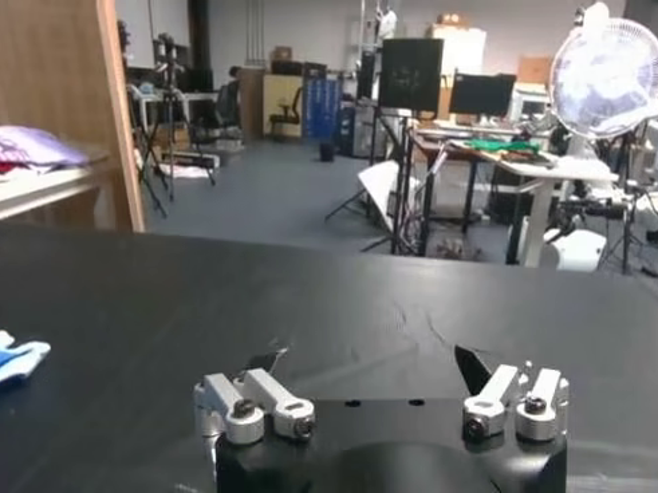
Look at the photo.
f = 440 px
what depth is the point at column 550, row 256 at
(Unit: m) 2.49 m, roughly.
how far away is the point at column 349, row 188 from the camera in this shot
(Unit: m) Somewhere near 4.51 m.
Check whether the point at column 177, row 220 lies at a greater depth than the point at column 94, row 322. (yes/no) yes
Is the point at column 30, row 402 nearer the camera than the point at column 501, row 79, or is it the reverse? Should be the point at column 30, row 402.
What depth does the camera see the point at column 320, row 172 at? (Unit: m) 5.22 m.
